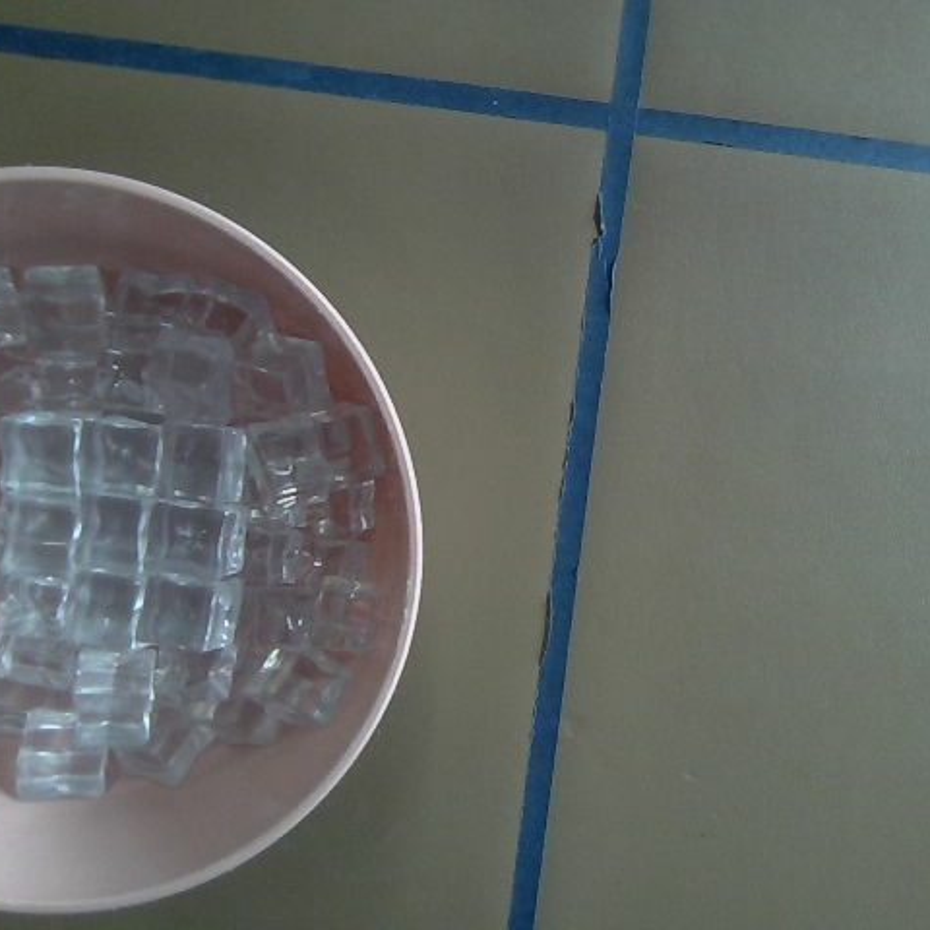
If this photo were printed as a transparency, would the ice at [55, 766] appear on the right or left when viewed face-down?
right
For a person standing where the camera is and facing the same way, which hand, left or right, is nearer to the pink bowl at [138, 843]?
left
